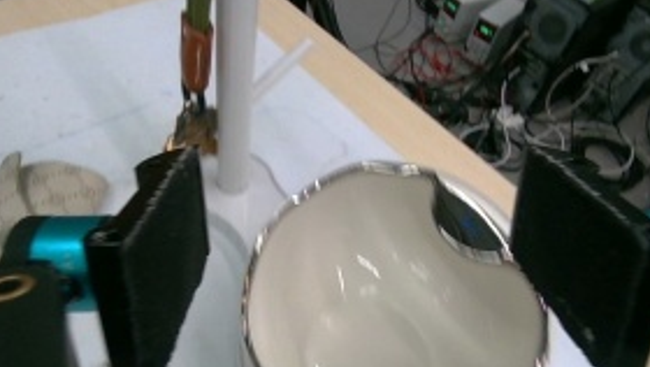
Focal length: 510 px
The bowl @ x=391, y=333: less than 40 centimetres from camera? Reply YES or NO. YES
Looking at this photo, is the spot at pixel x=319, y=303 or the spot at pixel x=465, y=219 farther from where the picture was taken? the spot at pixel x=319, y=303
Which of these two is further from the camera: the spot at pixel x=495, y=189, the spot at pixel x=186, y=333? the spot at pixel x=495, y=189
